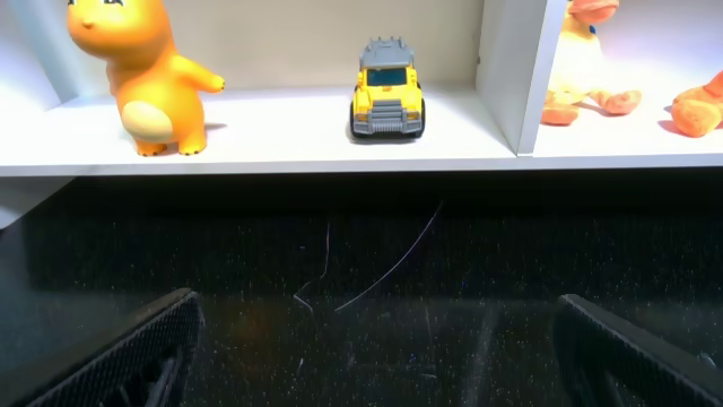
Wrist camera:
the yellow truck - width:
0.057 m
the yellow truck z-depth:
0.308 m
the yellow truck length:
0.085 m
